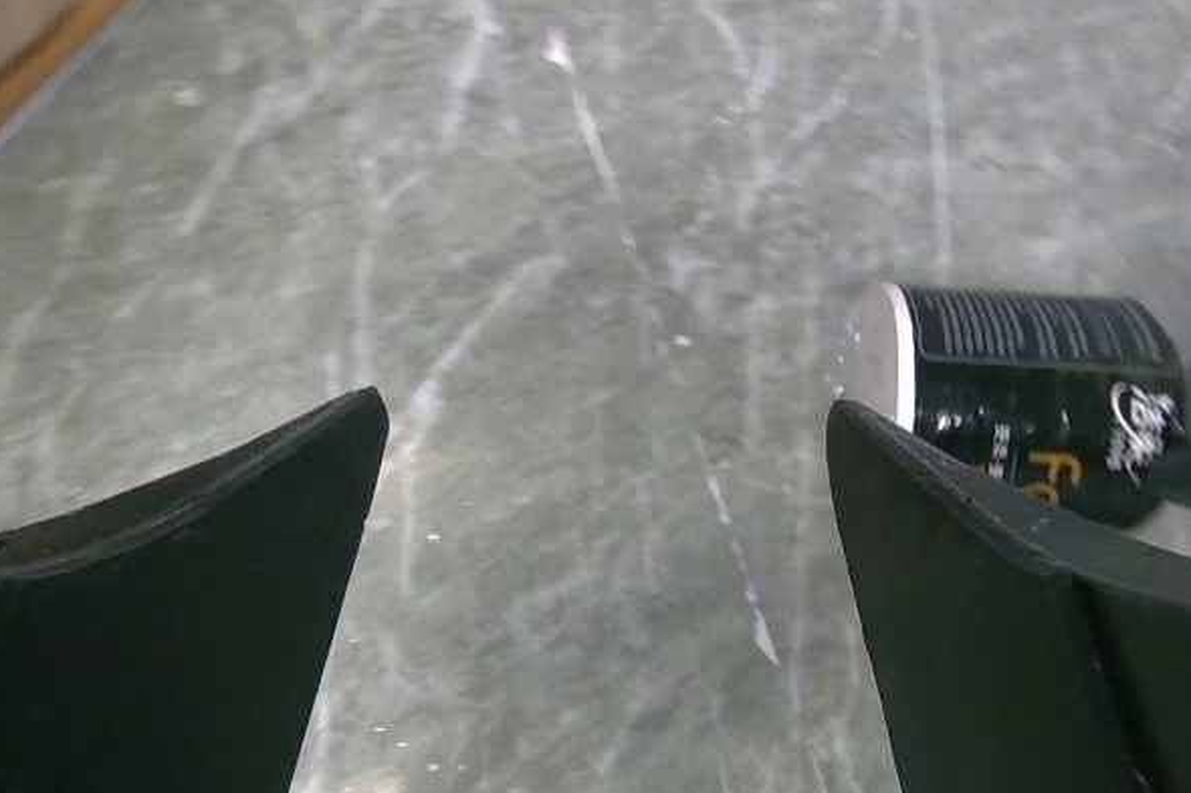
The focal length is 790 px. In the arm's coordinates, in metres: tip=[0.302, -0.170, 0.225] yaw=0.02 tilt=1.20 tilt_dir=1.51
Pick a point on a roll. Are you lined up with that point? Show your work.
Roll: pixel (1020, 378)
Spot straight below the gripper: (526, 507)
Gap right in the image: about 0.170 m
Gap up in the image: about 0.043 m
Image right, in the arm's axes = (cos(yaw), sin(yaw)) = (cos(0.02), sin(0.02)) = (1.000, 0.020)
Image up, in the arm's axes = (-sin(yaw), cos(yaw)) = (-0.020, 1.000)
Move = gap right * image right + gap up * image up = 0.170 * (1.000, 0.020) + 0.043 * (-0.020, 1.000) = (0.169, 0.046) m
Goal = tip + move = (0.302, -0.170) + (0.169, 0.046) = (0.471, -0.124) m
Length of the move = sqrt(0.169^2 + 0.046^2) = 0.175 m
Lined up (within 0.02 m)? 0.175 >= 0.02, so no
